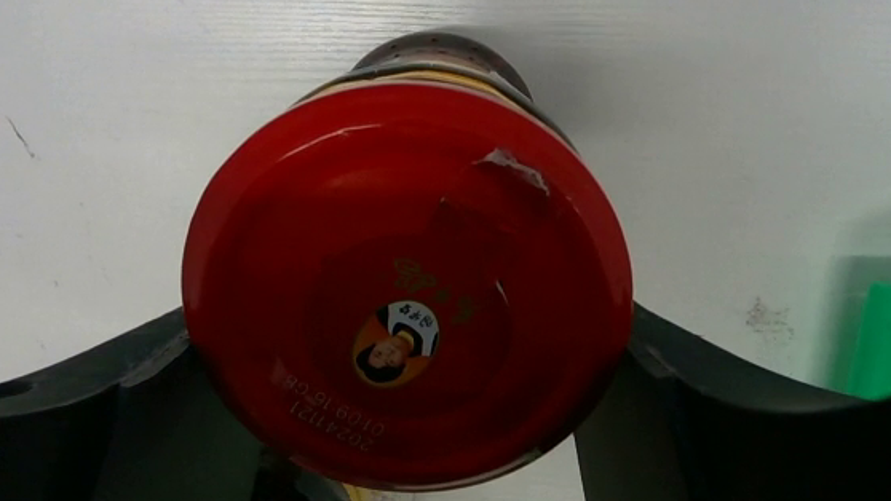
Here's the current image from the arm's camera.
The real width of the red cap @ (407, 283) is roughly 7 cm.
